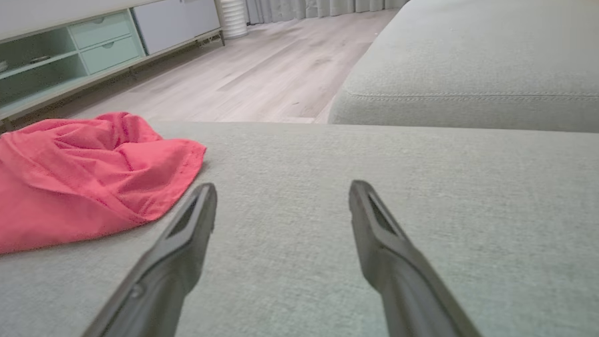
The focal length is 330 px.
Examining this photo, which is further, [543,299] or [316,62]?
[316,62]

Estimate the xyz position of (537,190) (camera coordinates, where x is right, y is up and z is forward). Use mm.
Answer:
(150, -14, 215)

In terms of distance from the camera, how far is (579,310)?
14.2 centimetres

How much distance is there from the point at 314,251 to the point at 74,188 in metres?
0.195

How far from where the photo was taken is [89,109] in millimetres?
1926

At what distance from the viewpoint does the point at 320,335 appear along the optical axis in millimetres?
149

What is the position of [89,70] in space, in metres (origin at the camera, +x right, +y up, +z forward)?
(-1.287, 0.600, 1.916)

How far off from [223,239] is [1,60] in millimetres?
2176

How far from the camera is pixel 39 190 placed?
24.5 cm

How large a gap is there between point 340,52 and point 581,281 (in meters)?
2.154

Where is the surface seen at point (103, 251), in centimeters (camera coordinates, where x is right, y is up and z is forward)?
(-13.7, -5.8, 22.1)

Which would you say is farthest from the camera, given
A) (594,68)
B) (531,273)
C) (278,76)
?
(278,76)

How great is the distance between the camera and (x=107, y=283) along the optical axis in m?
0.195

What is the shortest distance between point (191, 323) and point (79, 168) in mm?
174

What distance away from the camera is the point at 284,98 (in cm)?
155.9

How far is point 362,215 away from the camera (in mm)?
93

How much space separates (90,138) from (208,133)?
133 millimetres

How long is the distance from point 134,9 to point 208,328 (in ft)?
8.293

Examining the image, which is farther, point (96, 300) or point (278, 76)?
point (278, 76)

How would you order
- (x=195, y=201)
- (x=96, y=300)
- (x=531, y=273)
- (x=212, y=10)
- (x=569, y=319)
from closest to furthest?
1. (x=195, y=201)
2. (x=569, y=319)
3. (x=531, y=273)
4. (x=96, y=300)
5. (x=212, y=10)

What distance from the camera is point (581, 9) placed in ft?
2.268

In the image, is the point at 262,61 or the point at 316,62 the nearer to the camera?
the point at 316,62

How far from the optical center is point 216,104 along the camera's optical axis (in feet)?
5.397
